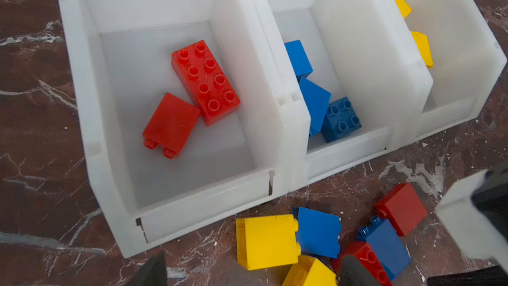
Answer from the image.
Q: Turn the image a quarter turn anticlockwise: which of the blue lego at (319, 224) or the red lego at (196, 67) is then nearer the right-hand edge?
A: the blue lego
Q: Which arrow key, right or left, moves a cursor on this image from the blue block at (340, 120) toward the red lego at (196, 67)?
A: left
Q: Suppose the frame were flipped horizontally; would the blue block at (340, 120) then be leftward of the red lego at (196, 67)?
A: yes
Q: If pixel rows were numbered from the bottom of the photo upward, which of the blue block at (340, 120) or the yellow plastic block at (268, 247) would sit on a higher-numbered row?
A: the blue block
